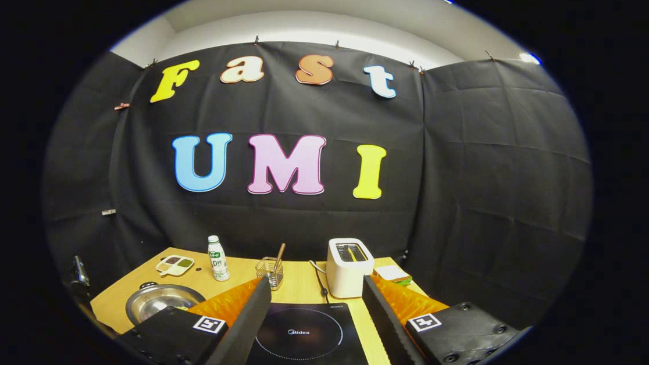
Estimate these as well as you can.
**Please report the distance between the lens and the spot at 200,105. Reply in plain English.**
The spot at 200,105 lies at roughly 0.728 meters from the camera.

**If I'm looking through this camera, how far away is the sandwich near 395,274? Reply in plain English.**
The depth at the sandwich near 395,274 is 0.562 meters.

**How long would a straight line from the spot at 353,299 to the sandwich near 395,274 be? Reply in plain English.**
The spot at 353,299 and the sandwich near 395,274 sit about 0.187 meters from each other.

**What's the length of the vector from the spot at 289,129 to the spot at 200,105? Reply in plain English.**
The spot at 200,105 lies at a distance from the spot at 289,129 of about 0.512 meters.

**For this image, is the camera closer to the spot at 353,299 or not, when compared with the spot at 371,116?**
yep

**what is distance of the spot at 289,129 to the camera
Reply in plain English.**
The camera sees the spot at 289,129 at a depth of 0.866 meters.

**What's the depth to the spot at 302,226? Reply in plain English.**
The estimated depth of the spot at 302,226 from the camera is 0.908 meters.

